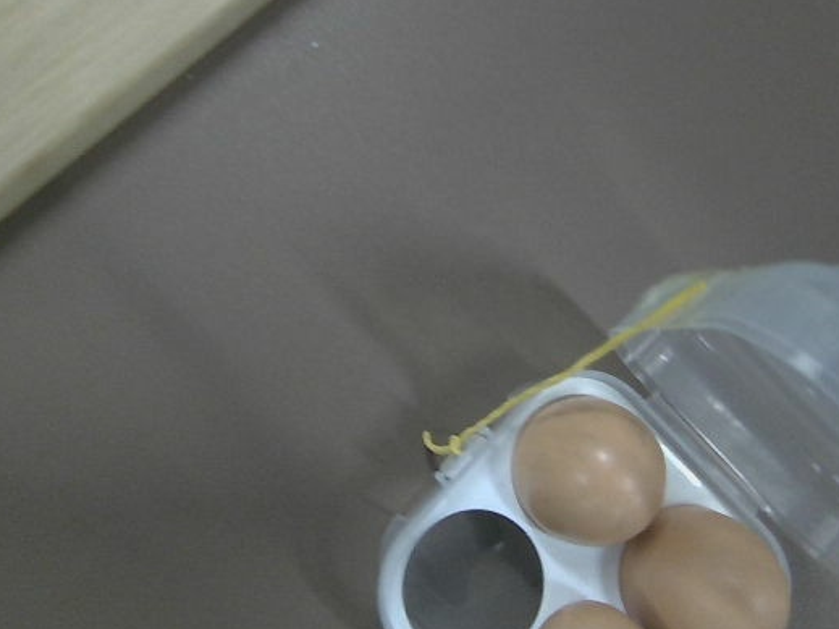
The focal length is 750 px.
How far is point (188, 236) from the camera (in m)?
0.252
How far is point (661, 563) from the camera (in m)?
0.212
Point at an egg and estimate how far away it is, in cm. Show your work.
Location: (700, 576)
Opposite edges: (621, 571), (783, 571)
Apparent span = 783 - 621 = 162 px
Actual span ≈ 4.4 cm
Distance from the camera = focal length * actual span / apparent span = 750 * 4.4 / 162 = 20.4 cm
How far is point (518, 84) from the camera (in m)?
0.280
